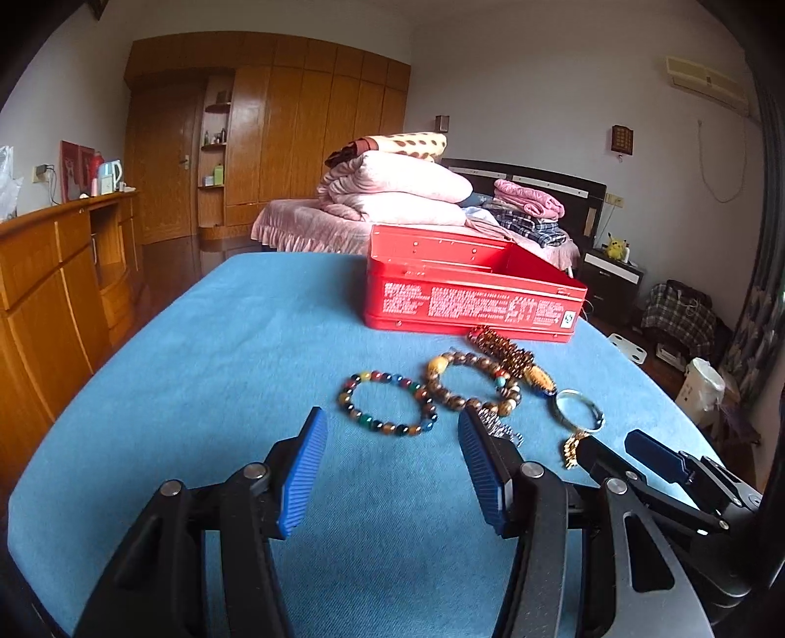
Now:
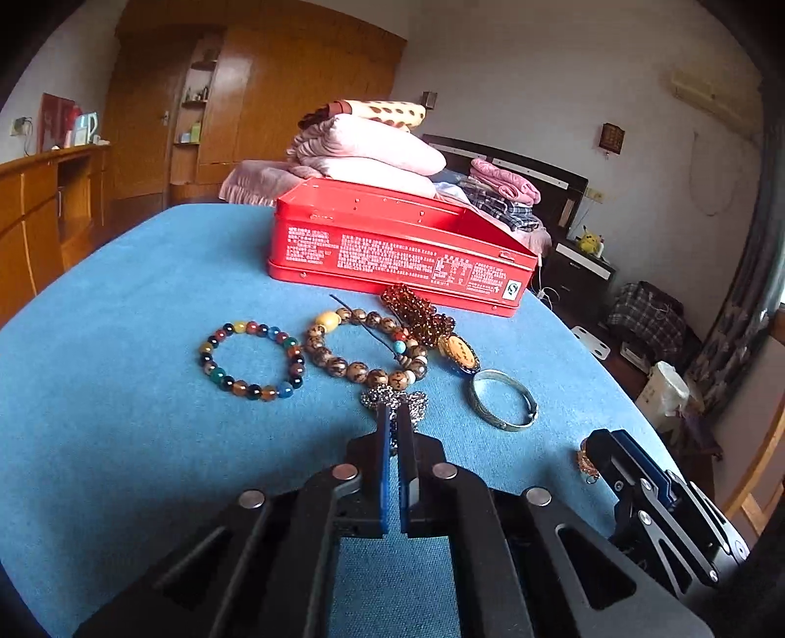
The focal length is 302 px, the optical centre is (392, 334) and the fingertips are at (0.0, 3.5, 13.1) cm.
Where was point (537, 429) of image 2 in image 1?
[605, 432]
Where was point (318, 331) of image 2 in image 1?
[435, 374]
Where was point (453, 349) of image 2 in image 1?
[536, 377]
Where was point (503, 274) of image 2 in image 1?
[561, 307]
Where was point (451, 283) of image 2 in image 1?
[521, 320]
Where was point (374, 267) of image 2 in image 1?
[459, 312]
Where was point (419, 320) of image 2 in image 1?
[505, 356]
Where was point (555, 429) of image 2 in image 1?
[617, 430]
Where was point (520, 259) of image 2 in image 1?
[574, 293]
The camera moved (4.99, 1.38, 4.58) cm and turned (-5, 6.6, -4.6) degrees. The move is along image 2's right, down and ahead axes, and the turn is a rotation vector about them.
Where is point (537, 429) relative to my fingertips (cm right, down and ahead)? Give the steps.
Same point in image 1: (605, 432)
Lens distortion: too large to triangulate
Depth ≈ 16.5 cm
Right of the camera ≈ 9.0 cm
Down from the camera ≈ 5.9 cm
Offset = (right, down, depth) - fingertips = (9.0, 5.9, 16.5) - (0.0, 3.5, 13.1) = (9.0, 2.4, 3.4) cm
Between the fingers? no
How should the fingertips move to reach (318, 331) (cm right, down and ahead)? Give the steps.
Same point in image 1: (435, 374)
Lens distortion: small
Corrected for the turn = (435, 374) rotated by (5, -6.6, 4.6) degrees = (398, 349)
Parallax in x = 398 - 318 = 80 px
Pixels from centre = 398 - 392 = 6 px
Depth = (focal length * move right - pixels from centre * move ahead) / parallax = (302 * 4.99 - 6 * 4.58) / 80 = (1506.98 - 27.48) / 80 = 1479.5 / 80 = 18.5 cm
Right of the camera = (x - centre x) * depth / focal length = (318 - 392) * 18.5 / 302 = -4.5 cm
Down from the camera = (y - centre y) * depth / focal length = (331 - 334) * 18.5 / 302 = -0.2 cm
Offset = (right, down, depth) - fingertips = (-4.5, -0.2, 18.5) - (0.0, 3.5, 13.1) = (-4.5, -3.7, 5.4) cm
Between the fingers? no
